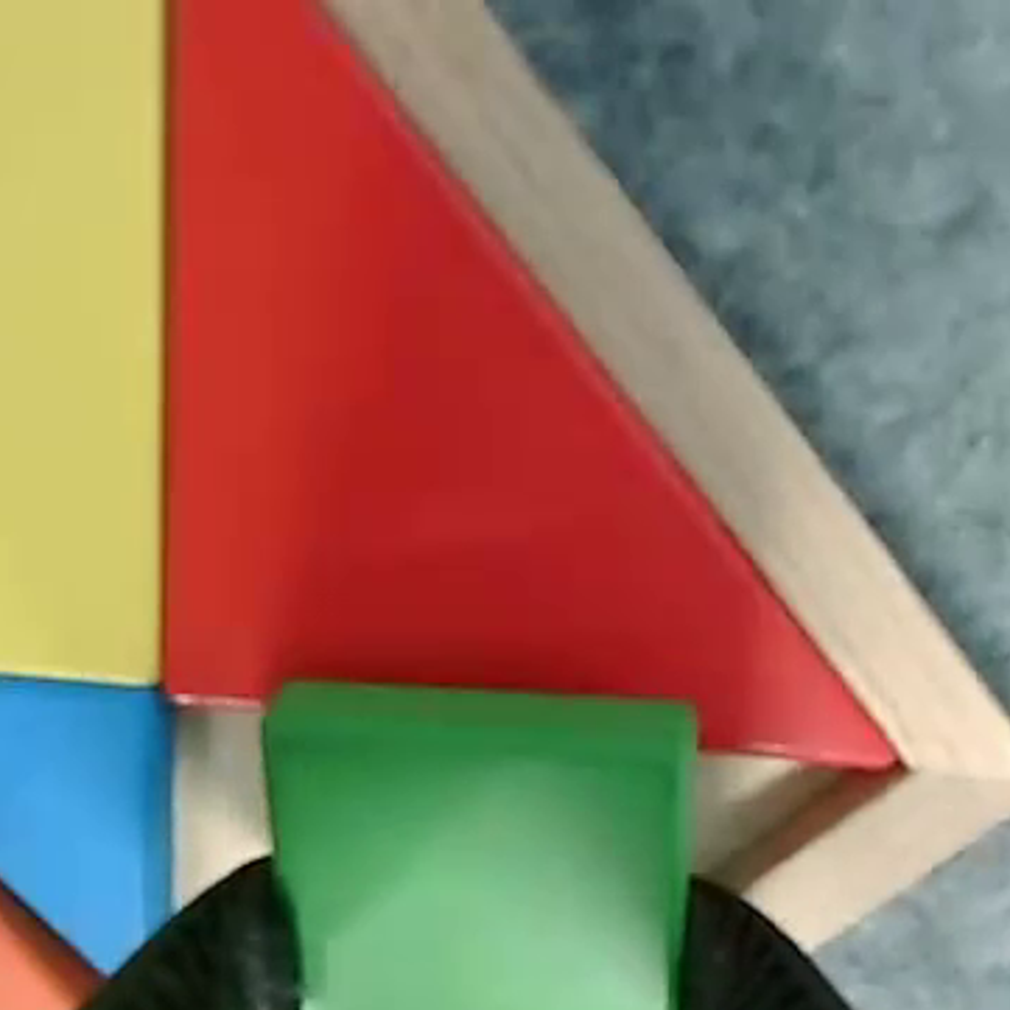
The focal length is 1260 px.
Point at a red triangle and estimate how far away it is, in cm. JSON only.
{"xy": [404, 421], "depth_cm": 10.7}
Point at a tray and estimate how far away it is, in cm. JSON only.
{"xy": [798, 535], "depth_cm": 11.2}
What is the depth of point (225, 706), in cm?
12.4
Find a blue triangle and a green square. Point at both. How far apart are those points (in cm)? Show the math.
Blue triangle: pixel (12, 787), depth ≈ 11.8 cm
Green square: pixel (479, 877), depth ≈ 10.8 cm
Difference in the image plane ≈ 4.4 cm
Depth difference = 11.8 - 10.8 = 1.0 cm
Straight-line distance = √(difference in the image plane² + depth difference²) = √(4.4² + 1.0²) = 4.5 cm
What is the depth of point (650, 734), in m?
0.102
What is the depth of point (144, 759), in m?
0.119
